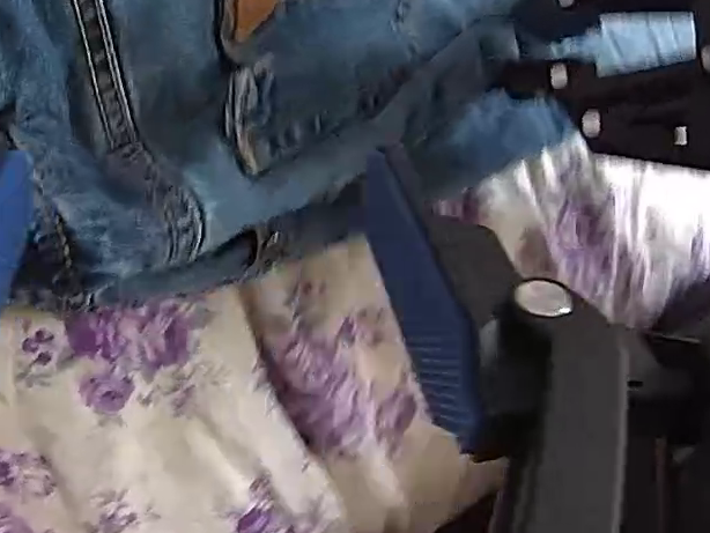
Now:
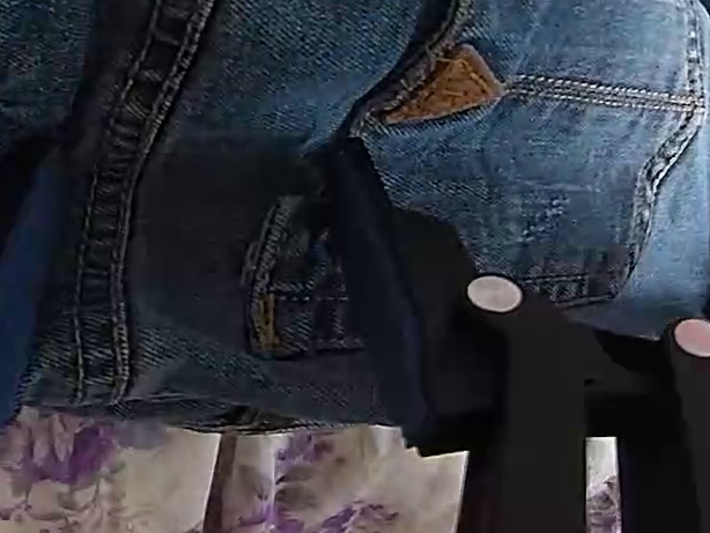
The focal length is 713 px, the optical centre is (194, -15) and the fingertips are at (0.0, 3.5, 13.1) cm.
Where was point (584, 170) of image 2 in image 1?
[362, 27]
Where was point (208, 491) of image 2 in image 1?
[253, 337]
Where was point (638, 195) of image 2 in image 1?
[401, 30]
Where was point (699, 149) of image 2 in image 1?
out of view
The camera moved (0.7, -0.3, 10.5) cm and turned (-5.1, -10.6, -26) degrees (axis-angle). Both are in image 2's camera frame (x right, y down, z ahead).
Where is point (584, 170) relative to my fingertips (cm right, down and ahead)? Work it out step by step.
Same point in image 1: (362, 27)
Lens distortion: too large to triangulate
Depth ~ 14.1 cm
Right of the camera ~ 8.9 cm
Down from the camera ~ 4.2 cm
From the fingertips = (right, down, depth) - fingertips = (8.9, 4.2, 14.1) - (0.0, 3.5, 13.1) = (8.9, 0.7, 1.0) cm
Would the fingertips close on that exact spot? no
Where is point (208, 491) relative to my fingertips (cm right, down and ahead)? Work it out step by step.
Same point in image 1: (253, 337)
Lens distortion: too large to triangulate
Depth ~ 12.6 cm
Right of the camera ~ 0.3 cm
Down from the camera ~ 11.0 cm
From the fingertips = (right, down, depth) - fingertips = (0.3, 11.0, 12.6) - (0.0, 3.5, 13.1) = (0.3, 7.5, -0.5) cm
Would the fingertips close on that exact spot? no
